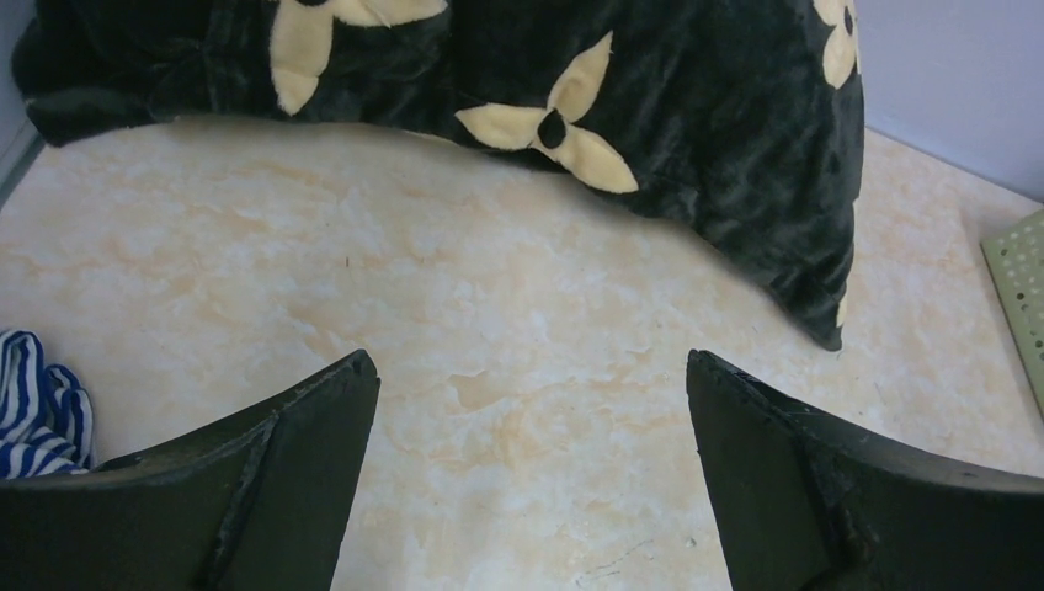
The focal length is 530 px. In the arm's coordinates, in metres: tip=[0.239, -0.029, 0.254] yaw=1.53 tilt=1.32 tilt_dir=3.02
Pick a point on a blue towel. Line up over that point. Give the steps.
Blue towel: pixel (44, 403)
Where the gripper would land: (417, 470)
Offset right in the picture ≈ -0.210 m
Offset up in the picture ≈ 0.023 m
Picture right, in the arm's axes = (cos(yaw), sin(yaw)) = (cos(1.53), sin(1.53)) = (0.041, 0.999)
Picture up, in the arm's axes = (-sin(yaw), cos(yaw)) = (-0.999, 0.041)
Move = offset right × picture right + offset up × picture up = -0.210 × (0.041, 0.999) + 0.023 × (-0.999, 0.041) = (-0.032, -0.209) m
Goal = tip + move = (0.239, -0.029) + (-0.032, -0.209) = (0.207, -0.238) m
Length of the move = √((-0.032)² + (-0.209)²) = 0.211 m
Already lined up (within 0.02 m)? 0.211 ≥ 0.02, so no
